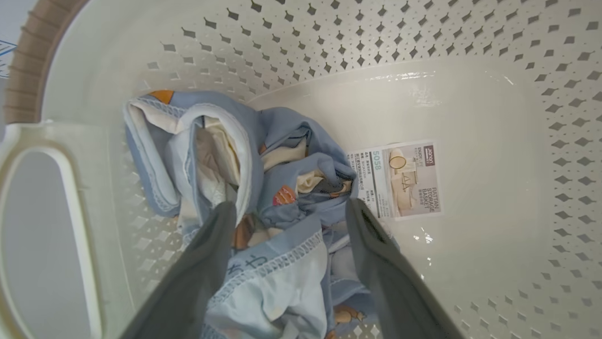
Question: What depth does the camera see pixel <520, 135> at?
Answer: 7.2 in

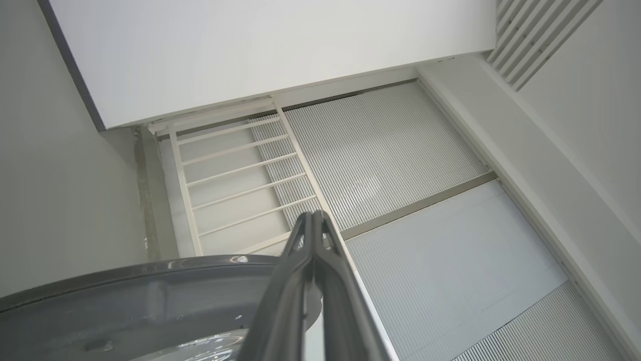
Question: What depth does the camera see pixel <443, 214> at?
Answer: 51.9 in

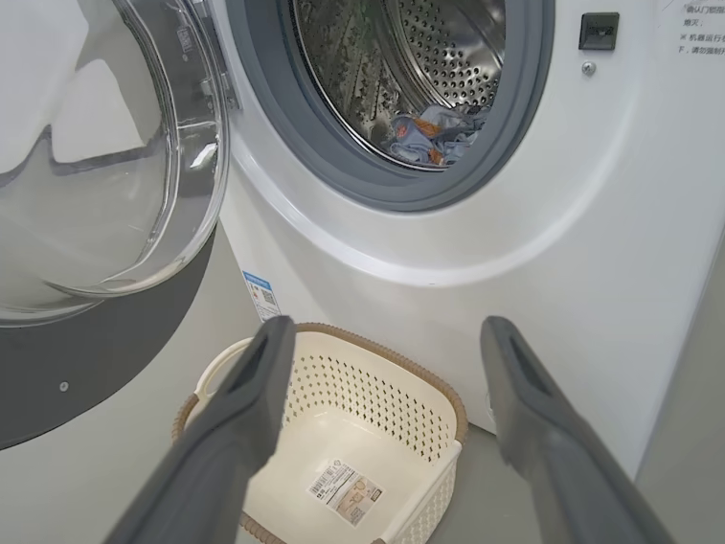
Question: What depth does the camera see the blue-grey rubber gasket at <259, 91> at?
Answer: 18.8 in

